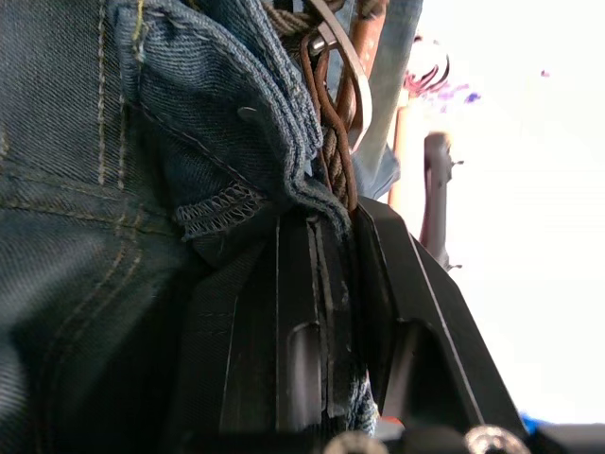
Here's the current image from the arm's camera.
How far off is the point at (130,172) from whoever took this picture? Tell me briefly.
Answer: Approximately 10.1 centimeters.
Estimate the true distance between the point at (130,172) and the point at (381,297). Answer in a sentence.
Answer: I get 7.6 centimeters.
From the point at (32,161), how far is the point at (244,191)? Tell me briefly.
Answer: Somewhere around 4.7 centimeters.
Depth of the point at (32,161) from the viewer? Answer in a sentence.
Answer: The camera is 8.1 centimeters from the point at (32,161).
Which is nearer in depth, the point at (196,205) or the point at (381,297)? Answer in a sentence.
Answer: It's the point at (381,297).
